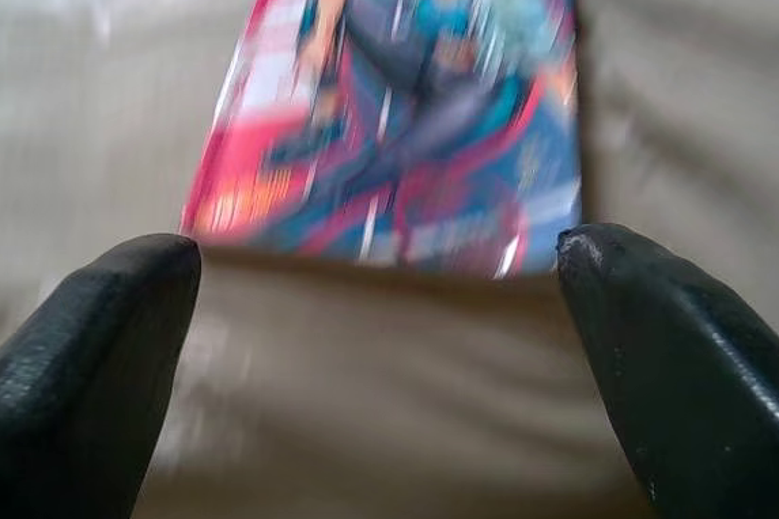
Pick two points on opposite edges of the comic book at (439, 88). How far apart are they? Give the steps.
True size ≈ 12.5 cm
Edges: (222, 88), (574, 88)
Size in pixels = 574 − 222 = 352 px
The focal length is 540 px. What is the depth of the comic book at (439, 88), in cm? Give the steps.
Depth = focal length × true size / size in pixels = 540 × 12.5 / 352 = 19.2 cm
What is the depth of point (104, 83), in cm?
21.5
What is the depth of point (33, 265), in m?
0.18
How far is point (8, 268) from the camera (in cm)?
18.4
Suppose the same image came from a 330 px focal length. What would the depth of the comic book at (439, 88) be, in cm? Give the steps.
Depth = focal length × true size / size in pixels = 330 × 12.5 / 352 = 11.7 cm
